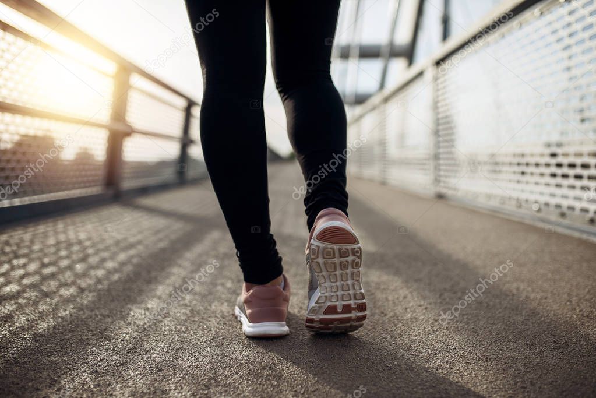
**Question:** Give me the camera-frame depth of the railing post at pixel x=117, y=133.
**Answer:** 11.1 ft

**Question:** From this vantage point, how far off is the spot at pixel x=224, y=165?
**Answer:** 3.9 ft

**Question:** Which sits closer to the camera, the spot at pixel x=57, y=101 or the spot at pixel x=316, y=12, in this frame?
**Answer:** the spot at pixel x=316, y=12

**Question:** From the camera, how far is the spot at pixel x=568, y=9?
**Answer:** 7.2 ft

